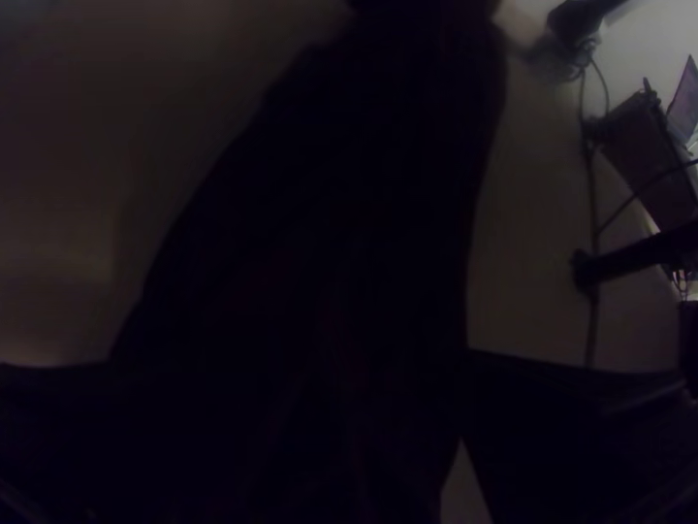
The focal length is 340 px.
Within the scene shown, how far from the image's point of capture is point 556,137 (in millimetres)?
362

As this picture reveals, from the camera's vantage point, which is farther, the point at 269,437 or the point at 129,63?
the point at 129,63

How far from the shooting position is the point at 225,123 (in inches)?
8.90

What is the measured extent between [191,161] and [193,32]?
16.2 centimetres

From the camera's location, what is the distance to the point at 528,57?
40.6 cm

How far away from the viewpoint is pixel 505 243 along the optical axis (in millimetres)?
273

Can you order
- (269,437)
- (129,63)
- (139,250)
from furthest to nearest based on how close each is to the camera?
(129,63), (139,250), (269,437)

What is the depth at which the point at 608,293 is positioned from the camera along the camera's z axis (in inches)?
12.24

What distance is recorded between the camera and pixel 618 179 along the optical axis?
40.4 centimetres

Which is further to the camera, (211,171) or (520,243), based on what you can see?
(520,243)

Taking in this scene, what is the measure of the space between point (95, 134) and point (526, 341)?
0.39 meters

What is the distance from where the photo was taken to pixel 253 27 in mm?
264

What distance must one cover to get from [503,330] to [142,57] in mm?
397

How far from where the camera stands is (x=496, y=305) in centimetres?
25.2

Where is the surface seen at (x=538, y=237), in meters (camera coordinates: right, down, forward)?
(0.186, -0.025, 0.291)

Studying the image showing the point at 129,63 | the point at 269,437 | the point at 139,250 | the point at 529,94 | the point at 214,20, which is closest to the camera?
the point at 269,437

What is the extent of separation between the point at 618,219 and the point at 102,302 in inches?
23.04

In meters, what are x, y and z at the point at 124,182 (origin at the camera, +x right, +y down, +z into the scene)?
(-0.156, -0.056, 0.191)

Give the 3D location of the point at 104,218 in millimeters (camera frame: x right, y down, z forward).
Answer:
(-165, -30, 181)

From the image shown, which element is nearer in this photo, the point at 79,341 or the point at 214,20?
the point at 79,341

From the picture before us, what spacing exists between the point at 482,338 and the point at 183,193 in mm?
241

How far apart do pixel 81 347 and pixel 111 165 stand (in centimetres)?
13.0

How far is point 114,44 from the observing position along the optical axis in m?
0.22
